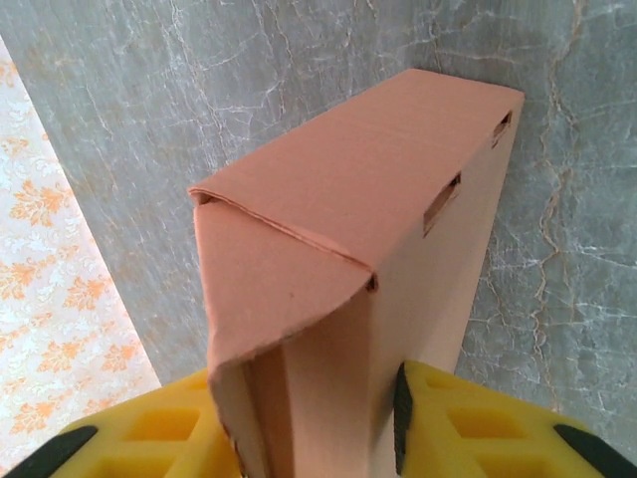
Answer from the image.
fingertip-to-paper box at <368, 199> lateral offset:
0.008 metres right
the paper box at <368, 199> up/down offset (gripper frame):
0.046 metres up
